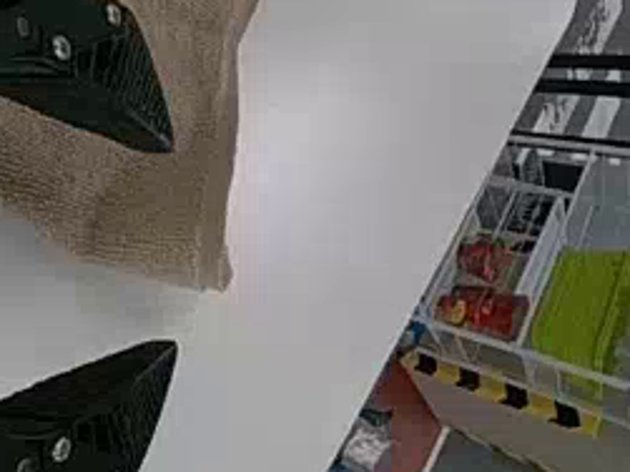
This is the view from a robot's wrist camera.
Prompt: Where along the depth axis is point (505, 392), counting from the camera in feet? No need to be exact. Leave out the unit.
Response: 6

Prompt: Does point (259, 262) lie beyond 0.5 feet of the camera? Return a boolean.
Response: True

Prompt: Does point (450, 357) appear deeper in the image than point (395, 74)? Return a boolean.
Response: True

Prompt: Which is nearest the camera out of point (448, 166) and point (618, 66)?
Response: point (448, 166)

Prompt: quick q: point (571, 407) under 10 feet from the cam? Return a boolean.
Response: True

